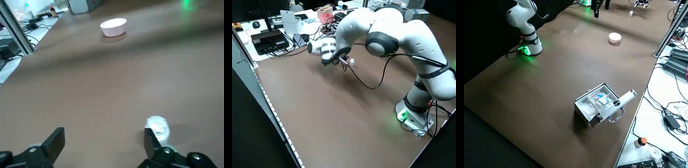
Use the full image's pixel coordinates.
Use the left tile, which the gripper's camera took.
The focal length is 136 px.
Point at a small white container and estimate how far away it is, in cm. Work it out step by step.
Location: (114, 28)
Endpoints: (102, 30), (125, 25)
Size in the image = sqrt((125 - 102)^2 + (30 - 25)^2) = 24 px
Physical size: about 10.1 cm
Depth = focal length * physical size / size in the image = 136 * 10.1 / 24 = 57.2 cm
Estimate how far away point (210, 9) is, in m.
0.624
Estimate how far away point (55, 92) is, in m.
0.377
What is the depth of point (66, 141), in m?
0.256
